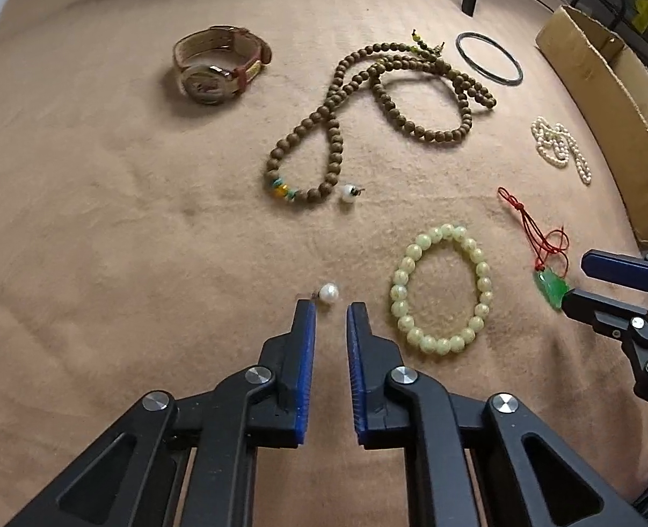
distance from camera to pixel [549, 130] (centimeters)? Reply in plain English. The depth of pixel [549, 130] is 20 centimeters.
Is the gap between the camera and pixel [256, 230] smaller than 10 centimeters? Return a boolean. false
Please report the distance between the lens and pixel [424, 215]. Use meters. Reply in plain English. Looking through the camera, pixel [424, 215] is about 0.17 meters away.
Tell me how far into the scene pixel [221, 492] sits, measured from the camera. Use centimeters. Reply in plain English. Relative to the camera, pixel [221, 492] sits at a depth of 4 centimeters.
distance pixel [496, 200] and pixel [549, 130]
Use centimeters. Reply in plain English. The straight-line distance between pixel [496, 200] and pixel [549, 130] is 10 centimeters.
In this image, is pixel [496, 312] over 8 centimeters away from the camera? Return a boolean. true
